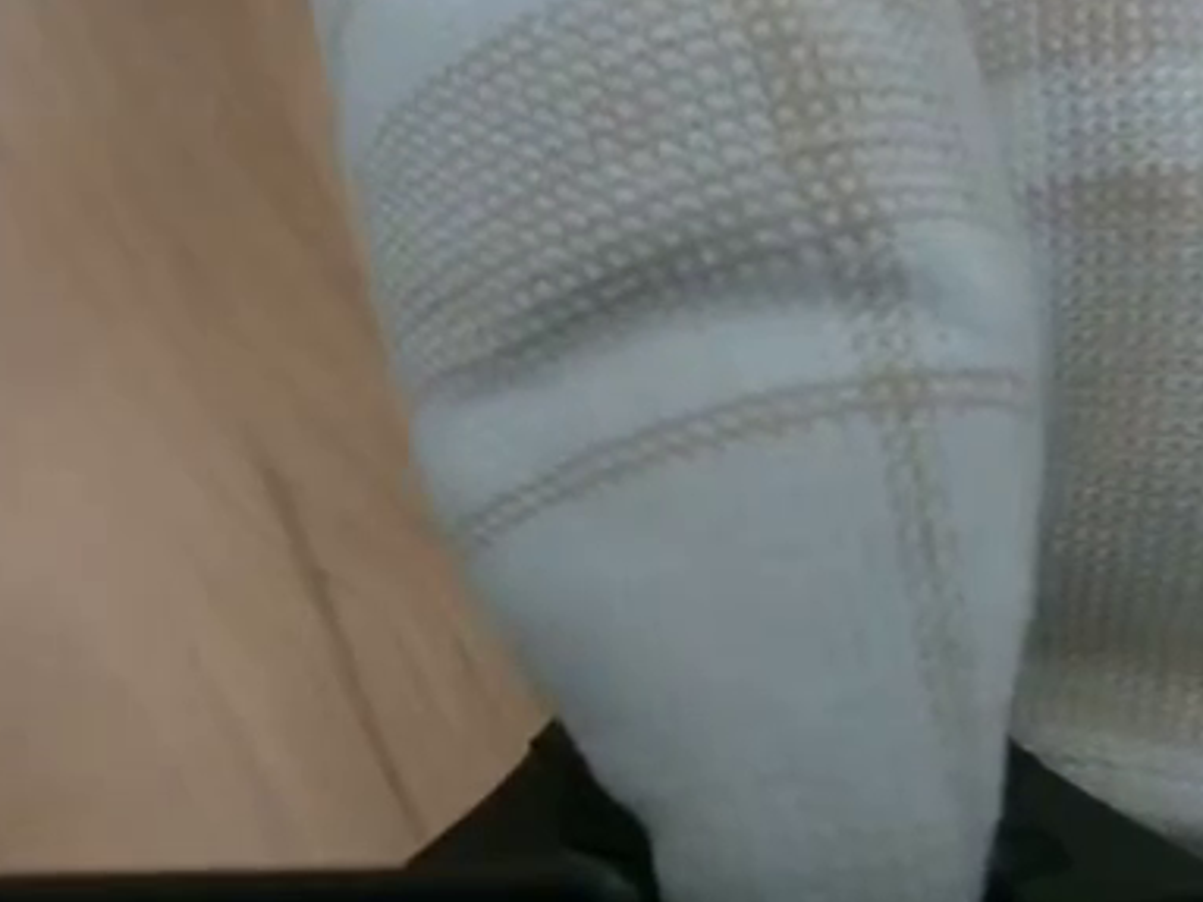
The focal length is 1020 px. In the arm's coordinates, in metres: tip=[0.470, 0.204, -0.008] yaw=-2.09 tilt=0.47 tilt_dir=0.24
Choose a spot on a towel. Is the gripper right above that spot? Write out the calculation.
Towel: pixel (818, 702)
Going straight down, the gripper lands at: (759, 659)
Offset right in the image ≈ 0.014 m
Offset up in the image ≈ 0.006 m (measured parallel to the ground, though from here the point appears below the landing spot)
Image right, in the arm's axes = (cos(yaw), sin(yaw)) = (cos(-2.09), sin(-2.09)) = (-0.496, -0.868)
Image up, in the arm's axes = (-sin(yaw), cos(yaw)) = (0.868, -0.496)
Move = offset right · image right + offset up · image up = 0.014 · (-0.496, -0.868) + 0.006 · (0.868, -0.496) = (-0.002, -0.015) m
Goal = tip + move = (0.470, 0.204) + (-0.002, -0.015) = (0.468, 0.189) m
Length of the move = √((-0.002)² + (-0.015)²) = 0.015 m
Lined up (within 0.02 m)? 0.015 < 0.02, so yes
